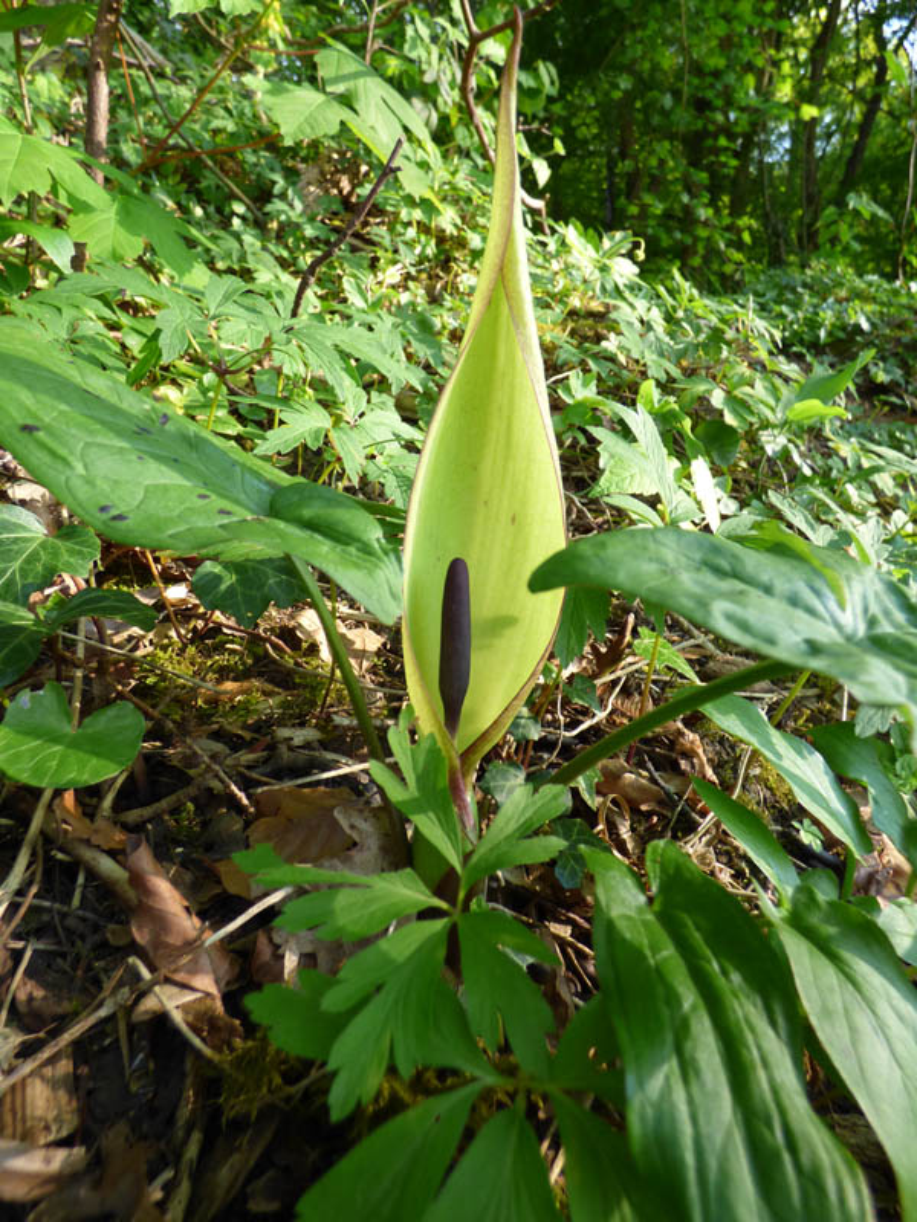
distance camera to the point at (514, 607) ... 227 mm
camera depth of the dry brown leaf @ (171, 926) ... 223 mm
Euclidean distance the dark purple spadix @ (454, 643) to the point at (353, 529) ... 45 mm
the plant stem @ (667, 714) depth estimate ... 197 mm
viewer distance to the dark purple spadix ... 214 mm
